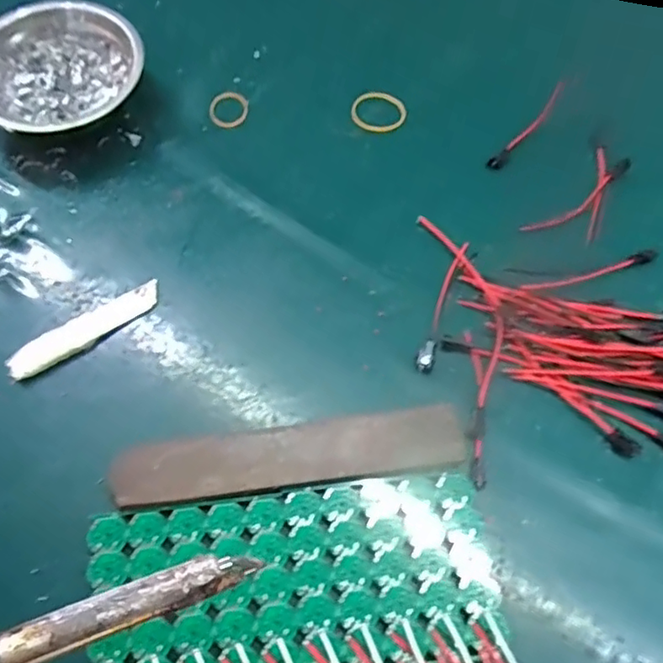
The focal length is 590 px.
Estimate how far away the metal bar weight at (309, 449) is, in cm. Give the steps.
Opposite edges: (108, 481), (464, 433)
True size ≈ 20.9 cm
Apparent size = √((464 − 108)² + (481 − 433)²) = 359 px
Distance = focal length × true size / apparent size = 590 × 20.9 / 359 = 34.3 cm
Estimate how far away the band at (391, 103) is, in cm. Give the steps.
Opposite edges: (350, 112), (407, 112)
True size ≈ 4.4 cm
Apparent size = 407 − 350 = 57 px
Distance = focal length × true size / apparent size = 590 × 4.4 / 57 = 45.5 cm
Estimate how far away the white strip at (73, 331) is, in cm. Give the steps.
Opposite edges: (8, 370), (158, 293)
True size ≈ 10.8 cm
Apparent size = √((158 − 8)² + (370 − 293)²) = 169 px
Distance = focal length × true size / apparent size = 590 × 10.8 / 169 = 37.7 cm
